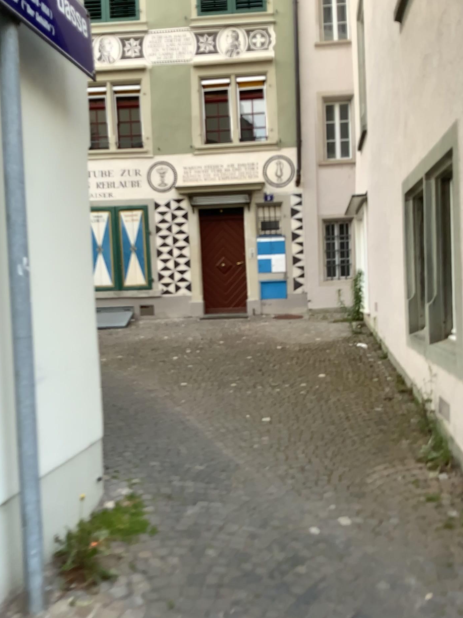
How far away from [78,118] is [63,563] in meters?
2.27

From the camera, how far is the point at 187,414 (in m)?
4.95

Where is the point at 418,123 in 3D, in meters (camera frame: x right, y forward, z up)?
(1.58, 4.41, 1.57)

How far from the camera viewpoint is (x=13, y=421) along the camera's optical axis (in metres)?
2.15

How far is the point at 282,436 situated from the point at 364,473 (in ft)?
2.95

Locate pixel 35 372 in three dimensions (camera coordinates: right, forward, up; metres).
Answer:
(-0.88, 2.36, -0.28)

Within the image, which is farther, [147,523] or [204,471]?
[204,471]

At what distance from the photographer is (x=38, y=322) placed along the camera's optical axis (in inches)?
95.6

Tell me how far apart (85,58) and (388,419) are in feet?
11.7

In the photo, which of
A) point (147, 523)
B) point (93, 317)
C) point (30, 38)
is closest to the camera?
point (30, 38)

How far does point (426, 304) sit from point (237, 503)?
233 centimetres

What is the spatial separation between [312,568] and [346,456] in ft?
4.74

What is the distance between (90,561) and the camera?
2.38m

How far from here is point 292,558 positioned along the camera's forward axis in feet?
8.42

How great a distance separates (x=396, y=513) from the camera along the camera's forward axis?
9.91 ft

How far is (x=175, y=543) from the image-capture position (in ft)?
8.72

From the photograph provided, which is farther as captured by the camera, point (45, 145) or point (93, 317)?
point (93, 317)

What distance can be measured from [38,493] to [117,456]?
1.75 m

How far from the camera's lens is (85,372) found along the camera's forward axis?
2.90 metres

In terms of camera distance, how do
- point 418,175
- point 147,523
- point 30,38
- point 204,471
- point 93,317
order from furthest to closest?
point 418,175, point 204,471, point 93,317, point 147,523, point 30,38

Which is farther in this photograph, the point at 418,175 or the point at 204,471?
the point at 418,175

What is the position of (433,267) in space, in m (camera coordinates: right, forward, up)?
(1.59, 4.14, 0.33)

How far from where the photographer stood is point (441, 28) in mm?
3587
